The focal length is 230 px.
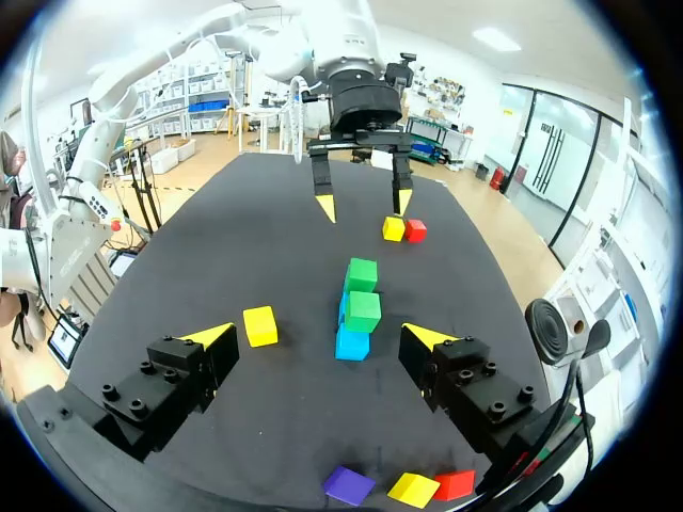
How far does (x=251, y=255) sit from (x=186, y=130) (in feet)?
15.513

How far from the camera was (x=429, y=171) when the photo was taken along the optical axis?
3.223 meters

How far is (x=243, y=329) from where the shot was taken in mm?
231

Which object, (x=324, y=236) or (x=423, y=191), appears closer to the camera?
(x=324, y=236)

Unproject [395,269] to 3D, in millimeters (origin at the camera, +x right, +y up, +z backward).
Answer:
(105, -32, -336)

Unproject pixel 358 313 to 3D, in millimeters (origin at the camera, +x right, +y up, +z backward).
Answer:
(28, -59, -200)

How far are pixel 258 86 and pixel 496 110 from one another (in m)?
4.862

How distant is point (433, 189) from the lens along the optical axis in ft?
2.011

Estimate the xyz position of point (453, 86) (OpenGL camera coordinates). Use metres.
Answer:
(2.449, 3.145, -3.021)

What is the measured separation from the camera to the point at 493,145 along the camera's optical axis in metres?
3.486

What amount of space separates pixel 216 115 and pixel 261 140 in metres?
1.974

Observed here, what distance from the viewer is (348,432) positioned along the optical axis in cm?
15.8

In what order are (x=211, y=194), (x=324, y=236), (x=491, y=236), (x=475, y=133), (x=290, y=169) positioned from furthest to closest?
(x=475, y=133), (x=491, y=236), (x=290, y=169), (x=211, y=194), (x=324, y=236)

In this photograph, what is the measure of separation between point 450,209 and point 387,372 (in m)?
0.476

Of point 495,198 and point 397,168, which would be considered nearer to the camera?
point 397,168

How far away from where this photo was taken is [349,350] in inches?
8.14

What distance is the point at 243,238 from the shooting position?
34.6cm

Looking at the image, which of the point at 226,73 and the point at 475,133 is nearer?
the point at 226,73

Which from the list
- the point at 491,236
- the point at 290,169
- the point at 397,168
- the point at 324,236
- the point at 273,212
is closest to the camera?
the point at 397,168

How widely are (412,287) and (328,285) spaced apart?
124 millimetres

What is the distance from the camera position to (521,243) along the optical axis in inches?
79.32

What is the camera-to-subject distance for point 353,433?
157 mm

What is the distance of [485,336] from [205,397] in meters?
0.339
